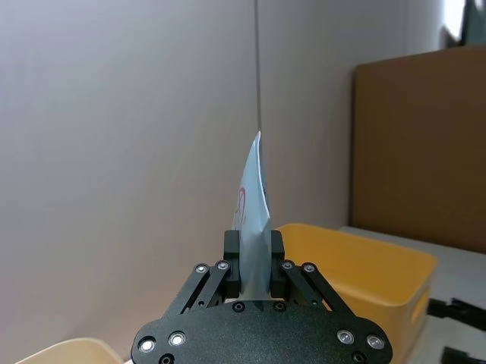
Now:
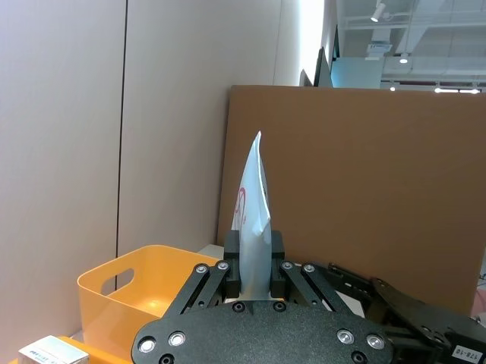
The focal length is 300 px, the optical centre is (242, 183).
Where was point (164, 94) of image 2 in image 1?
[292, 87]
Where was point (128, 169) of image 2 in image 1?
[268, 158]
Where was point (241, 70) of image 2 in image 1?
[365, 48]
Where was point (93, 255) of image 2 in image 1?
hidden
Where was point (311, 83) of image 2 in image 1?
[456, 39]
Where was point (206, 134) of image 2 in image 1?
[334, 118]
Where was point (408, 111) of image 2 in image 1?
out of view
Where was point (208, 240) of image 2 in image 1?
[342, 221]
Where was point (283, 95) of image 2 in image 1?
[416, 64]
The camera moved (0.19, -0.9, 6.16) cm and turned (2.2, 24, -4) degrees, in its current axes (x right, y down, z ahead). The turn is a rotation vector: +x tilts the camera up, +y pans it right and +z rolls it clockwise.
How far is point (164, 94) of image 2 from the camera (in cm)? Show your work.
In image 1: (292, 87)
Lens distortion: small
With the camera's turn undone = (292, 87) rotated by (-2.2, -24, 4) degrees = (171, 98)
Parallax in x = 171 - 164 = 7 px, too small to triangulate
Estimated depth ~ 63.0 cm
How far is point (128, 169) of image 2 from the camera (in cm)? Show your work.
In image 1: (268, 158)
Lens distortion: small
With the camera's turn undone = (268, 158) rotated by (-2.2, -24, 4) degrees = (140, 166)
Parallax in x = 140 - 128 = 12 px
Pixels from centre = 140 - 242 = -102 px
Depth = (focal length * move right - pixels from centre * move ahead) / parallax = (300 * 0.19 - (-102) * 6.16) / 12 = (57 - (-628.32)) / 12 = 685.32 / 12 = 57.1 cm
